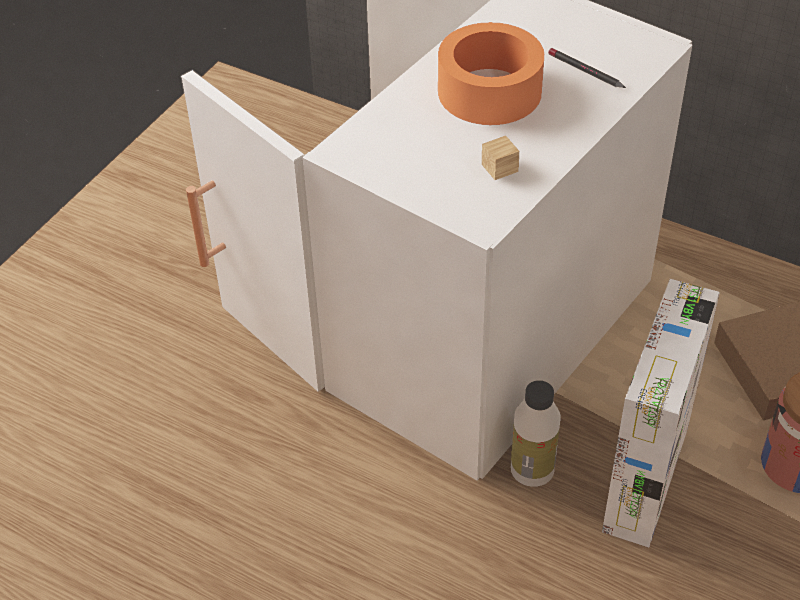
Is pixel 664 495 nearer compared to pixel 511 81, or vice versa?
pixel 511 81

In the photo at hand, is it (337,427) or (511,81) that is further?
(337,427)

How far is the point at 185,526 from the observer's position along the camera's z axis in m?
1.427

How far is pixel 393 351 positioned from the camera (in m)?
1.400

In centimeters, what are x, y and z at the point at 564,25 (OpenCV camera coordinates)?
(17.9, -29.9, 142.1)

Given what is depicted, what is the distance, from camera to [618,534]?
4.596 ft

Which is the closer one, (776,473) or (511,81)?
(511,81)

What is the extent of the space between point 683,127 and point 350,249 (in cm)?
81.2

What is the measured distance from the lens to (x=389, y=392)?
1.459 metres

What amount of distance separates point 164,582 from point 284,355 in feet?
1.042

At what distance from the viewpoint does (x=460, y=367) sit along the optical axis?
52.68 inches

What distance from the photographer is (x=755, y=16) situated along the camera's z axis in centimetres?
176.8

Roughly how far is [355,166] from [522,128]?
174mm

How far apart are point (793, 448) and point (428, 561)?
406 millimetres

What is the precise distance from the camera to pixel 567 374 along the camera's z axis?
5.081 feet

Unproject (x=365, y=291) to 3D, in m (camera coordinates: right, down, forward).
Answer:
(-0.036, -0.009, 1.361)

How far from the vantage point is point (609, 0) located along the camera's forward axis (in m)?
1.871
